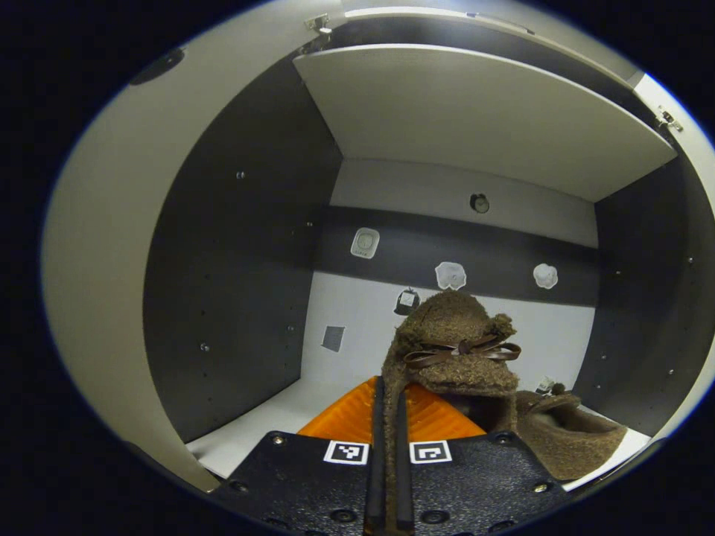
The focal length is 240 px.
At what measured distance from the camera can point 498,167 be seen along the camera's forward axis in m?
0.305

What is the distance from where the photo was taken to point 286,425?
8.42 inches

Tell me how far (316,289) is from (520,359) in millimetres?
351

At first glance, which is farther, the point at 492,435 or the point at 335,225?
the point at 335,225

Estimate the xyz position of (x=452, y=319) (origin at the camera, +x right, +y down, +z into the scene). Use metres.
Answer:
(0.068, 0.043, 0.160)

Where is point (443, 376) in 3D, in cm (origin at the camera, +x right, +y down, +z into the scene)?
(4.3, 6.5, 10.7)

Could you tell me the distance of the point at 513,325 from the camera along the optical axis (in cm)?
29.7

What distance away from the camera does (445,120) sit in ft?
0.787

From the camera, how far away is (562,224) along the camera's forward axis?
0.961 feet

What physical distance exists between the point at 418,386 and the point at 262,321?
0.635ft

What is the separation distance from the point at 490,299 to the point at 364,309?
190mm

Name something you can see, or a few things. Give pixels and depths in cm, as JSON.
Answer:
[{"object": "white-and-grey shoe cabinet", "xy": [235, 246], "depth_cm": 19.0}, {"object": "thin brown bow", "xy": [457, 350], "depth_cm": 12.4}, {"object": "white shelf", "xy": [481, 112], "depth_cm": 19.9}]

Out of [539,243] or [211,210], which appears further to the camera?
[539,243]

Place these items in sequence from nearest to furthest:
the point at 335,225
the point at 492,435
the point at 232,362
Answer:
the point at 492,435
the point at 232,362
the point at 335,225

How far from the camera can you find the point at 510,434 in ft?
0.175

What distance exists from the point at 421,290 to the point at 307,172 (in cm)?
24.5

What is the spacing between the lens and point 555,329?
27.7 centimetres

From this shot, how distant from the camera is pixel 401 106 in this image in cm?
23.0
